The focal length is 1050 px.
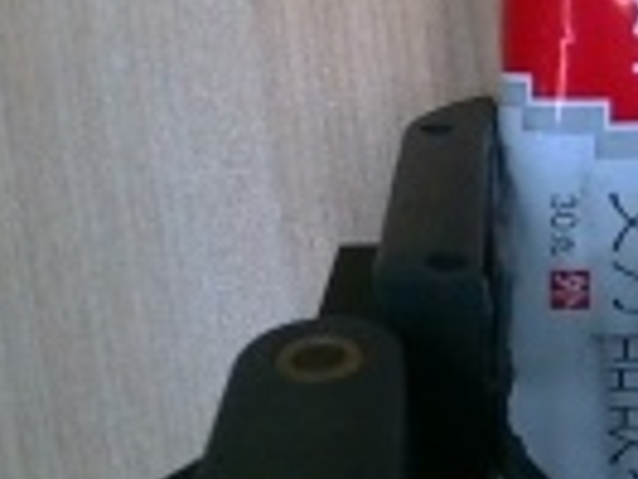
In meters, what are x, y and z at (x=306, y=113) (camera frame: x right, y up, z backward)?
(-0.001, 0.013, -0.111)

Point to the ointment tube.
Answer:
(606, 41)

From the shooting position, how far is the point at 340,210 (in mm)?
113

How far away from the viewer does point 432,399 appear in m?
0.07

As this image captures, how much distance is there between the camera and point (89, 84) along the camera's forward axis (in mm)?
115

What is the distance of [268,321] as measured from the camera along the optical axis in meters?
0.12

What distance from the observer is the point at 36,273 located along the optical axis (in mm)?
120

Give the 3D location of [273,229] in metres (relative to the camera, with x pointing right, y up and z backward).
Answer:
(-0.004, 0.001, -0.114)

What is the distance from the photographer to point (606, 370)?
8.2 cm

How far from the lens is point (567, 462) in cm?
8.3

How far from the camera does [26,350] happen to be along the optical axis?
12.2cm

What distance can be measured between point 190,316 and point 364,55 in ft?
0.11
